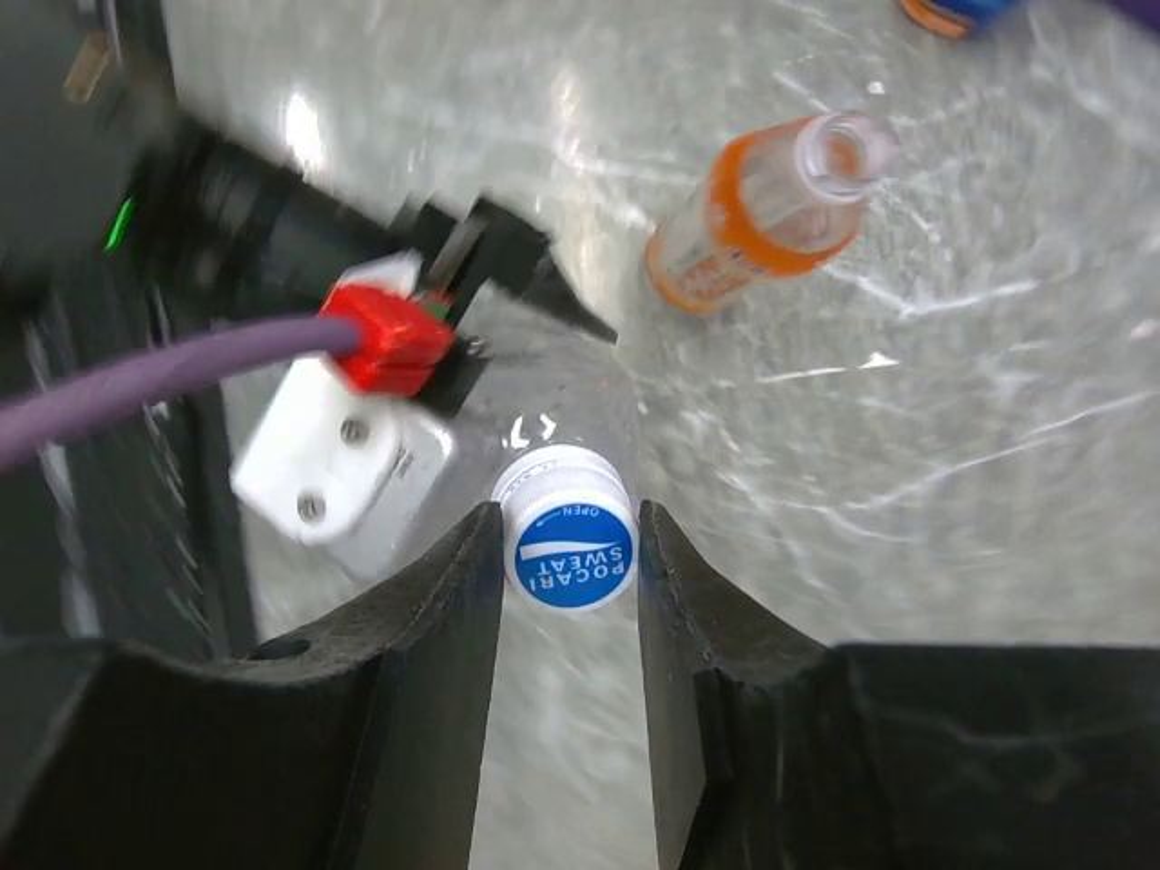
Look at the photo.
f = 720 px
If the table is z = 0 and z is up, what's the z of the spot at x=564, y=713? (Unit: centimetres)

Its height is 0.0 cm.

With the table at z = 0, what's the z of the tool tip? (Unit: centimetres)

The drop is 30.5 cm.

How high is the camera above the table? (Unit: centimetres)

The camera is at 45.2 cm.

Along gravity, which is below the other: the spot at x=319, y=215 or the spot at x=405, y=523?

It's the spot at x=319, y=215.

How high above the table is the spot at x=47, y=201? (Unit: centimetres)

Its height is 29.5 cm.

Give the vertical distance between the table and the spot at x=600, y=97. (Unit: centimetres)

It's 0.0 cm up.

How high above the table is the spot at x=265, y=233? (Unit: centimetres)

Its height is 24.4 cm.

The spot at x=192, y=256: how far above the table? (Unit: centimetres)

Its height is 24.7 cm.

